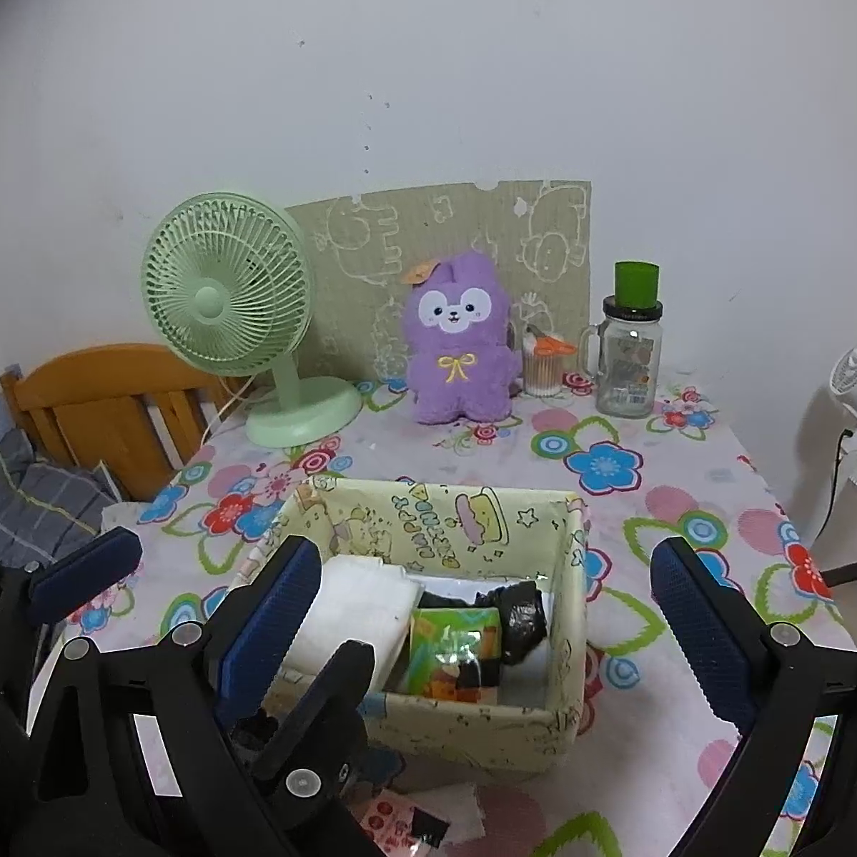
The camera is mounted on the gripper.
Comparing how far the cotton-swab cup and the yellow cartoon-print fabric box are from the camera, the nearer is the yellow cartoon-print fabric box.
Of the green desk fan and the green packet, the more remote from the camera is the green desk fan.
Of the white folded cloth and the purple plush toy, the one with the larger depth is the purple plush toy.
